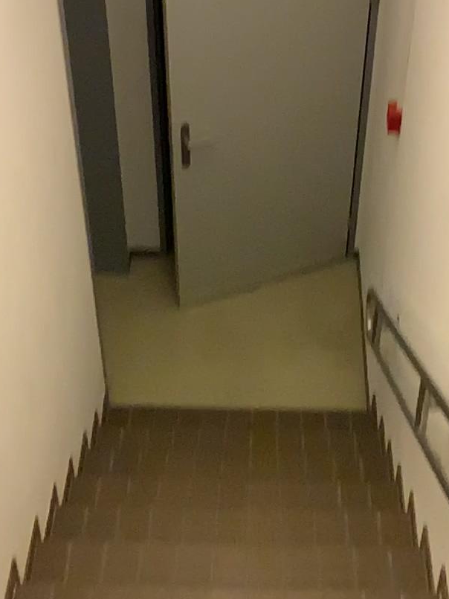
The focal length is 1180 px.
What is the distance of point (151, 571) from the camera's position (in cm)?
352

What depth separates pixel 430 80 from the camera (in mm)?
3643

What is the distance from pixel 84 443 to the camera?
4627 millimetres

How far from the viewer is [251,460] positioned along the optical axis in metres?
4.61
